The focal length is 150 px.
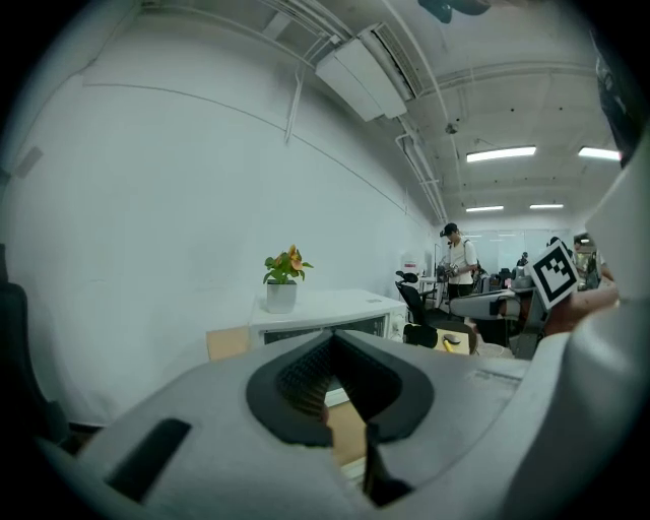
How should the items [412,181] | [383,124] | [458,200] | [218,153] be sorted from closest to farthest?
[218,153] → [383,124] → [412,181] → [458,200]

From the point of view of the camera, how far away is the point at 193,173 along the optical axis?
605 mm

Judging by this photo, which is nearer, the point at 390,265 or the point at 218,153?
the point at 218,153

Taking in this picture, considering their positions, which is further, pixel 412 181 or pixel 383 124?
pixel 412 181

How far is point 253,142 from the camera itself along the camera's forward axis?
0.817 meters

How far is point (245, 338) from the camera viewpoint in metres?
0.654

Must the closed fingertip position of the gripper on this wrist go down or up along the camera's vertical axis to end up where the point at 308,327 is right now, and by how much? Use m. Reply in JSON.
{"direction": "down", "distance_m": 0.092}

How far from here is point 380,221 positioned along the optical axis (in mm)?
1935

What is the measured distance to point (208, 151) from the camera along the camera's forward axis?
642 mm

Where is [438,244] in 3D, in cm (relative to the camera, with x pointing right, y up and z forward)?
(384.6, 46.4, 466.9)

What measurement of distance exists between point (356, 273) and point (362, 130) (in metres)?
1.903

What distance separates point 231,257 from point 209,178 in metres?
0.465

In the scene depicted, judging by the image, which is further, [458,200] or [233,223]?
[458,200]

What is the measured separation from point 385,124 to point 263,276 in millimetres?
2770

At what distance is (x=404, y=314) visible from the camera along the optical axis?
0.414m

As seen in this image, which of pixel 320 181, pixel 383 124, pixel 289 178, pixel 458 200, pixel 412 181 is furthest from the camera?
pixel 458 200

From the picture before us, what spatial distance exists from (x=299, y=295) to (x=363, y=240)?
1303mm

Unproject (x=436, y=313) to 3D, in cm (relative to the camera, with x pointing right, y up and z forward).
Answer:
(140.4, -72.4, 168.4)

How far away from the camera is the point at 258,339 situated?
261mm

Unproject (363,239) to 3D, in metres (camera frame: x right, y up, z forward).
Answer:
(0.387, 0.202, 1.648)

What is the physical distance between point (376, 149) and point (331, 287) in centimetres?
207.1

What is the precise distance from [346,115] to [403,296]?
231.5 centimetres

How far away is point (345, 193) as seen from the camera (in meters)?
1.451

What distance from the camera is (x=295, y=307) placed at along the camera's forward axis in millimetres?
364

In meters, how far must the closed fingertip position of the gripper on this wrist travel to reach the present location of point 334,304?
0.307

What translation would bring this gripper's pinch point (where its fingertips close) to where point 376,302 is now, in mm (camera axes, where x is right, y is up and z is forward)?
(138, -81, 331)

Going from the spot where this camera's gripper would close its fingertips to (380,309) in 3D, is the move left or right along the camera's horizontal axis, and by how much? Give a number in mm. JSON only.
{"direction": "right", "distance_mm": 129}
